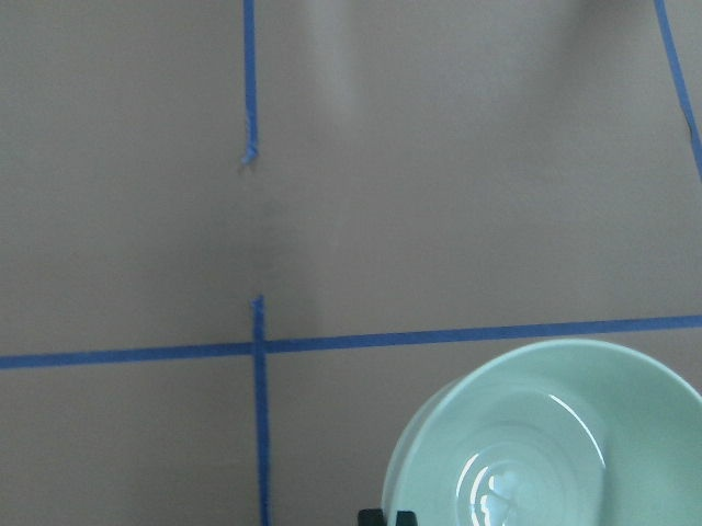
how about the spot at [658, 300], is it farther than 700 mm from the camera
no
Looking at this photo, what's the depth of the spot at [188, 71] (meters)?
roughly 0.450 m
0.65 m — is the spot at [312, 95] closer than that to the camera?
yes
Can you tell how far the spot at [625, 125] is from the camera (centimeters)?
roughly 45.0 cm
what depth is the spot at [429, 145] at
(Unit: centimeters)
roughly 44.1 cm
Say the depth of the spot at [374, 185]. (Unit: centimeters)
roughly 43.0 cm
